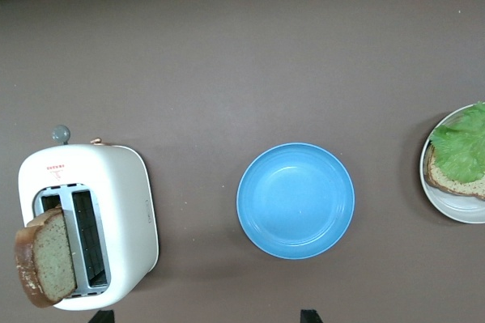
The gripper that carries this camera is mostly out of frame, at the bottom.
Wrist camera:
Lining my fingers up with the toaster at x=97, y=180 takes a sideways move of 157 millimeters to the left.
To land the fingertips on the plate at x=295, y=194, translate the gripper 125 millimeters to the right, 34 millimeters up and 386 millimeters forward.
Pointing the TCP at the toaster at x=97, y=180 means moving it in the image up.
Along the tool axis, the bread slice at x=43, y=251 sits beyond the tool tip by 191 millimeters.
